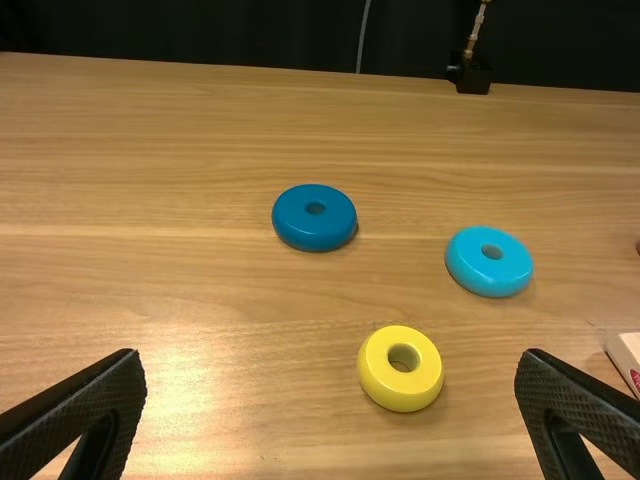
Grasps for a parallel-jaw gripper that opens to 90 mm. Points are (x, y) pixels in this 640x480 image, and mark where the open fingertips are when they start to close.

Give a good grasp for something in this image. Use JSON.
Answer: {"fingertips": [[342, 346], [455, 404]]}

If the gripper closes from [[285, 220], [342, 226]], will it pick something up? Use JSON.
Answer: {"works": false, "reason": "too_narrow"}

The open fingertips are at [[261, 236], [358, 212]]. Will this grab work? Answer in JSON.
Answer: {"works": true}

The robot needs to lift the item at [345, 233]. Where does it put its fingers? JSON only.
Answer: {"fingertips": [[258, 218], [368, 228]]}

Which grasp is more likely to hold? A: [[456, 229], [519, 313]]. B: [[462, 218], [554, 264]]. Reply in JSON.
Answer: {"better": "A", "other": "misses"}

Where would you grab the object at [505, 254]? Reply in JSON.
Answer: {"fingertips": [[434, 242], [540, 293]]}

